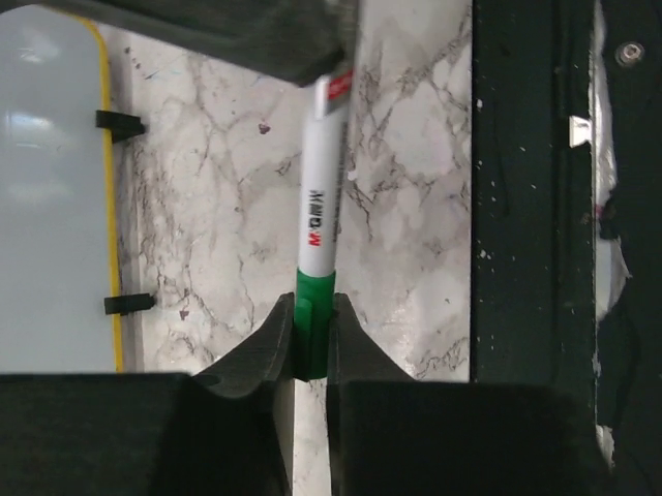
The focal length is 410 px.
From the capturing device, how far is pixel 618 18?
20.8cm

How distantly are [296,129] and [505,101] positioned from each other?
0.133 meters

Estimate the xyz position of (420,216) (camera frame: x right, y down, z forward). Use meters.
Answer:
(0.052, -0.022, 0.247)

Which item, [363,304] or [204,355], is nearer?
[363,304]

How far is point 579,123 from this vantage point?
0.710ft

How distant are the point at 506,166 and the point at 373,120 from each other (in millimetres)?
86

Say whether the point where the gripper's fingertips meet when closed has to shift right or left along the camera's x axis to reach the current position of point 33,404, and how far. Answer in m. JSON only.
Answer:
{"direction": "left", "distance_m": 0.018}

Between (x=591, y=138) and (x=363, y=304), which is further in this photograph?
(x=363, y=304)

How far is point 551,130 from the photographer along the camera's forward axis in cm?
22.2

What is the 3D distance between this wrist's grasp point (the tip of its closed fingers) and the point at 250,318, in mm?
153

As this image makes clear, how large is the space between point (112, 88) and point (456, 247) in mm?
313

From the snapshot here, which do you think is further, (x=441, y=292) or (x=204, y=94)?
(x=204, y=94)

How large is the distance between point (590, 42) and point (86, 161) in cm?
33.8

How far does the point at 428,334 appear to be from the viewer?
0.244 metres

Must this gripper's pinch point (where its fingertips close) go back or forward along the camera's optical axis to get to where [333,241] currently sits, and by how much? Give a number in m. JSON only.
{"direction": "back", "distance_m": 0.046}

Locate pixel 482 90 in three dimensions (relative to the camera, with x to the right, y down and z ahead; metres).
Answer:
(0.086, -0.095, 0.235)

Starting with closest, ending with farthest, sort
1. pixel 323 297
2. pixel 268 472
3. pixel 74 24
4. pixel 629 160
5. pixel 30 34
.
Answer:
pixel 268 472 → pixel 323 297 → pixel 629 160 → pixel 30 34 → pixel 74 24

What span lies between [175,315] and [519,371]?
245 millimetres

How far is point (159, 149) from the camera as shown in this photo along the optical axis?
1.055 feet

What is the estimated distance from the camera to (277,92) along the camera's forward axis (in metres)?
0.284

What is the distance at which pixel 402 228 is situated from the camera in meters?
0.251

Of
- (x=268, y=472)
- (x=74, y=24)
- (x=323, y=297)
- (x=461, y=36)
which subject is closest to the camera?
(x=268, y=472)

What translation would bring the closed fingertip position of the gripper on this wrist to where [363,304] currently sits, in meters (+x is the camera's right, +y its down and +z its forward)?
(0.025, 0.014, 0.110)

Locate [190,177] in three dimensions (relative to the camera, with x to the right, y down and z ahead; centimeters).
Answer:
(-11.0, -5.8, 31.0)

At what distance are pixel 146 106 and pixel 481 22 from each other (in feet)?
0.844

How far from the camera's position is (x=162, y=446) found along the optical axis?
3.1 cm

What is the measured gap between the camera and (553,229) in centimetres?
22.1
